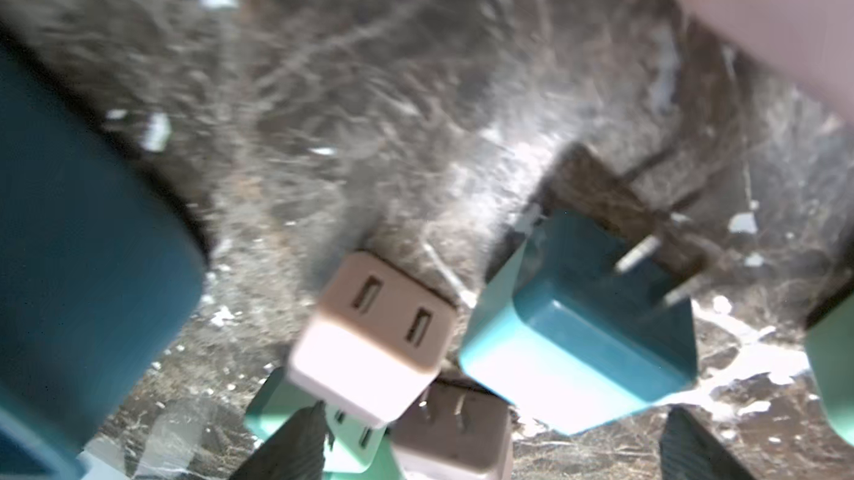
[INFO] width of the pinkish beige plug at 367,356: 38 millimetres.
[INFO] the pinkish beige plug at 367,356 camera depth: 116 millimetres.
